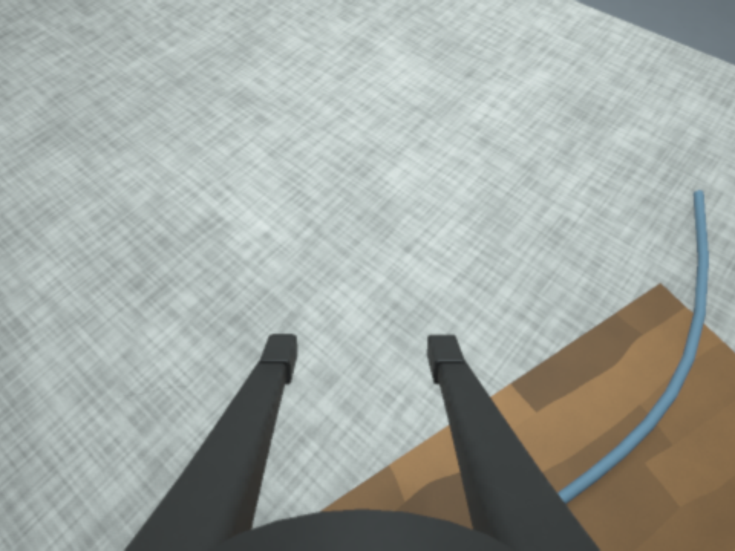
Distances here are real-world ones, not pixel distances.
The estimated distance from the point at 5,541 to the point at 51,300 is 4.8 inches.
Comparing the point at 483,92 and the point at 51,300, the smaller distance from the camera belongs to the point at 51,300.
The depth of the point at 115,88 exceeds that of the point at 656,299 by 3.7 inches.
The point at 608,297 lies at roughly 10.8 inches from the camera.
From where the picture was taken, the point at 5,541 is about 8.6 inches away.
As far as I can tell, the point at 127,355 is 10.3 inches from the camera.
